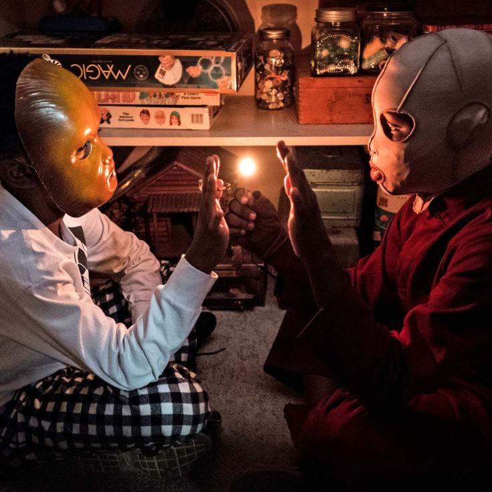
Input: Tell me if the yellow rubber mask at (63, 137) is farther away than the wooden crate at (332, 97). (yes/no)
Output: No.
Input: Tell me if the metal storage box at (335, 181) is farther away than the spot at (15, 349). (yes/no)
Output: Yes.
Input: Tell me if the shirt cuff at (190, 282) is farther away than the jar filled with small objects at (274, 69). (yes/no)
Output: No.
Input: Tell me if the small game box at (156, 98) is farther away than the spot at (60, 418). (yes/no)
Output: Yes.
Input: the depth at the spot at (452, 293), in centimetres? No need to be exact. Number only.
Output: 136
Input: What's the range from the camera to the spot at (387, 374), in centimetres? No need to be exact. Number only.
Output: 137
